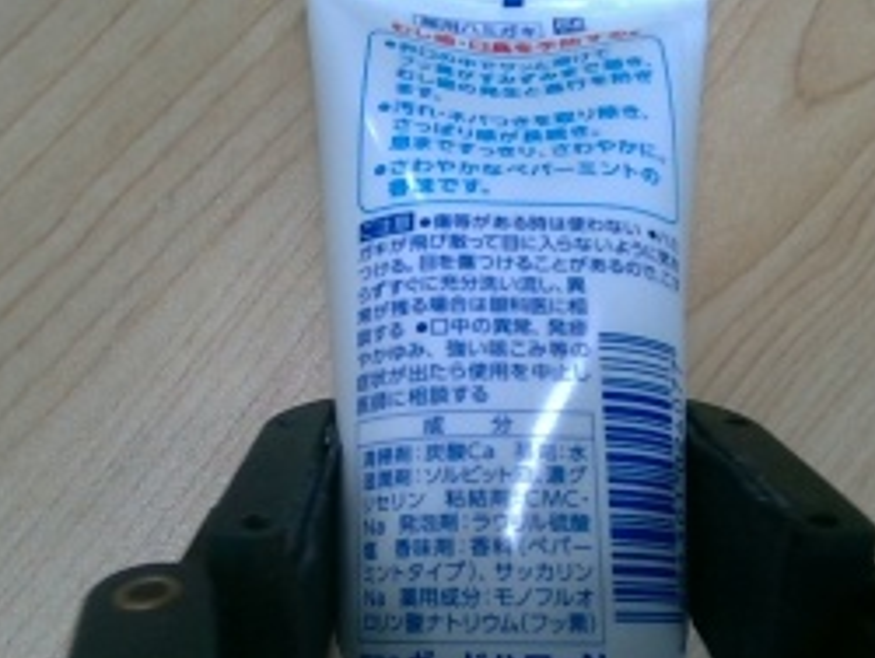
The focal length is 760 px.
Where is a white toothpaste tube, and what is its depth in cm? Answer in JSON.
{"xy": [509, 103], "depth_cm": 10.1}
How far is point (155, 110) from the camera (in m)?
0.116
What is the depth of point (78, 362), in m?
0.112
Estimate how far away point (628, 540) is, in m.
0.081
